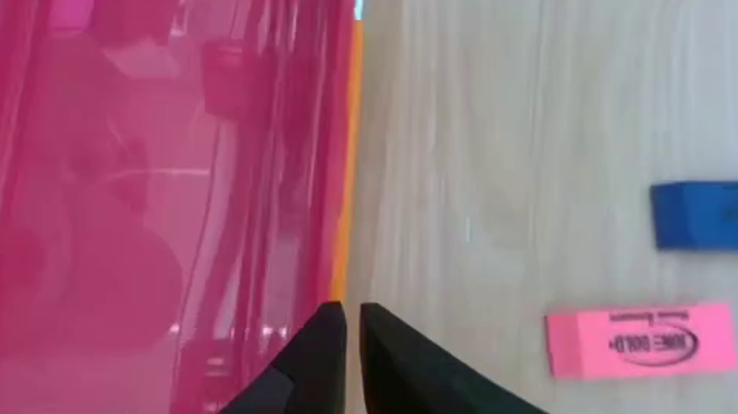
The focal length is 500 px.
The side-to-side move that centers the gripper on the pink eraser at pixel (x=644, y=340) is 3.6 inches right.
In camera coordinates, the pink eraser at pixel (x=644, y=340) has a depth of 5.8 inches.
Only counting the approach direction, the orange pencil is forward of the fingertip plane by 2.4 inches.
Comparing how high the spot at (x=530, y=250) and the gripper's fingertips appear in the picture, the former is higher.
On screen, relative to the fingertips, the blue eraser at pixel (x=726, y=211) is higher.
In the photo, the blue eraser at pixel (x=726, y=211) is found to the right of the gripper.
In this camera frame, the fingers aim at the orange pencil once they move up.
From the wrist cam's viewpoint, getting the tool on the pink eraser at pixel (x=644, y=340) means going down.
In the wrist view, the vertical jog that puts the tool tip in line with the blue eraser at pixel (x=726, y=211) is 0.5 inches up.
